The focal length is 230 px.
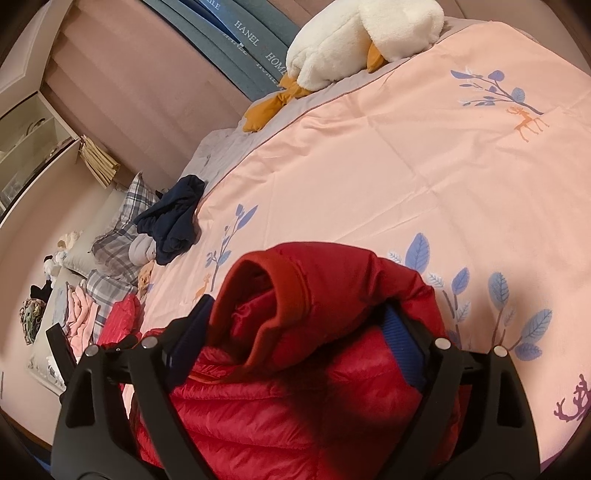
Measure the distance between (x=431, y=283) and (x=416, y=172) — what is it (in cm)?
14.0

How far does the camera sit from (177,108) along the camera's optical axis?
1070mm

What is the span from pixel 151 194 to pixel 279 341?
1442 mm

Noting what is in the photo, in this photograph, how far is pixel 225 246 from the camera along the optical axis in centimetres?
47.3

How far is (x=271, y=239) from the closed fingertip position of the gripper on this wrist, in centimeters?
23.7

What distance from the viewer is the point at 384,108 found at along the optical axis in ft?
1.160

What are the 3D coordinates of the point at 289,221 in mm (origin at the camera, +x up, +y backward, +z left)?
(22, -361, 11)

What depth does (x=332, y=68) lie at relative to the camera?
0.465 meters

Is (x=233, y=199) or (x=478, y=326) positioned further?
(x=233, y=199)

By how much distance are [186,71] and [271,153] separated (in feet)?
3.232

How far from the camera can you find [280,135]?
1.512ft

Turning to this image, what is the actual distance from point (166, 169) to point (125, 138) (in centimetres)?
40.9

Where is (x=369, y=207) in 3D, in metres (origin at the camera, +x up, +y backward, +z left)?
(0.033, -0.259, -0.088)

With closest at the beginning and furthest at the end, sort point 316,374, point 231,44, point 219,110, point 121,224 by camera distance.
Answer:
point 316,374 → point 231,44 → point 121,224 → point 219,110

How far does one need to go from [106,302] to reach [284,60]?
1424mm

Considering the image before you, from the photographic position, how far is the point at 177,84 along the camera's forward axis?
37.41 inches

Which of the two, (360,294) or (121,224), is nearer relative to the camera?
(360,294)

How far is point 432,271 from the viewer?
0.163 meters

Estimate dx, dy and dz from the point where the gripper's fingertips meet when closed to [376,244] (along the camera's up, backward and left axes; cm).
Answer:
(2.7, -9.3, -8.1)

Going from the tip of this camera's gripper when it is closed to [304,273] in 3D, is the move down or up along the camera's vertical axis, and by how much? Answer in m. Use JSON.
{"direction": "up", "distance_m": 0.021}

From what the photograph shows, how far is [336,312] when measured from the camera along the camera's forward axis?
0.093 meters

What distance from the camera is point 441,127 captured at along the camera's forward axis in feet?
0.781

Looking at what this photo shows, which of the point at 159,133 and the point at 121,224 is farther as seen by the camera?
the point at 159,133

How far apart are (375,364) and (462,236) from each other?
130 millimetres

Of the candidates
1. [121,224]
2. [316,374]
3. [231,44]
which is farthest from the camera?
[121,224]

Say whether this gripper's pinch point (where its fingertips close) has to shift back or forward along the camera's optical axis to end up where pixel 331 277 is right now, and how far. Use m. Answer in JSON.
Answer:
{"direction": "back", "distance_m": 0.034}

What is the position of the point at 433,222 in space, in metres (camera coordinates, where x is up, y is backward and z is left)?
(0.012, -0.188, -0.131)
